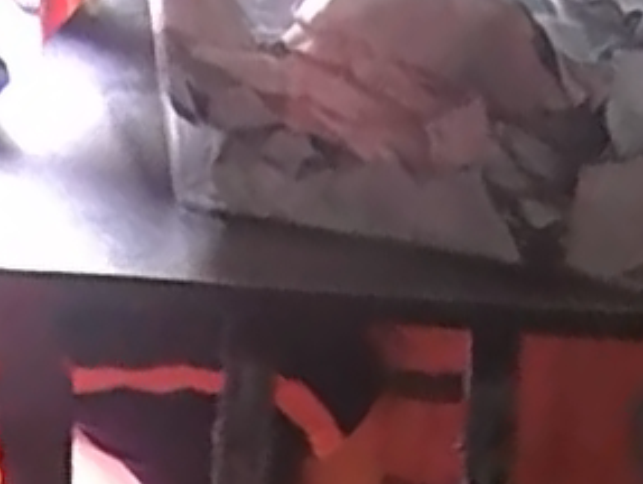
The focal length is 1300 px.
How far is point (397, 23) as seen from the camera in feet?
1.874

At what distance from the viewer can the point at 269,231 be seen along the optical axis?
635mm

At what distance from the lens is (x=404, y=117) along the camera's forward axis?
589 millimetres

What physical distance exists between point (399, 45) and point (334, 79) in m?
0.035

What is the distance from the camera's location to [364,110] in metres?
0.595

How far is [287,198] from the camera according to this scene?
63.3 centimetres

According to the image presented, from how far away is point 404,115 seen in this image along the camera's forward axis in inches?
23.18

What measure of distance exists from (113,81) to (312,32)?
0.329 m

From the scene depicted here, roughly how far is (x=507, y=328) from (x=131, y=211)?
0.199 m

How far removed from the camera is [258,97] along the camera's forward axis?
60.1 cm

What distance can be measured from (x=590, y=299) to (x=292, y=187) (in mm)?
153

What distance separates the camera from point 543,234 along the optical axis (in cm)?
59.0

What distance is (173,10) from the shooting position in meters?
0.608

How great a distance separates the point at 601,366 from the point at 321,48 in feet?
2.830

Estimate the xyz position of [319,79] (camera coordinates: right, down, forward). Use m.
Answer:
(-0.001, -0.074, 0.594)

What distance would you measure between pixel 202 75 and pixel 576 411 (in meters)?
0.948

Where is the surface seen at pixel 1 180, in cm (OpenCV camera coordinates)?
(-23.2, -4.5, 95.3)

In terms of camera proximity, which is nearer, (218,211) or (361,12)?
(361,12)

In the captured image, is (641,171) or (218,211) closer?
(641,171)

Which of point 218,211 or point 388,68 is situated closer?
point 388,68

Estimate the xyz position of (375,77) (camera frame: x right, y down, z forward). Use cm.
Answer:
(2.4, -7.5, 58.6)
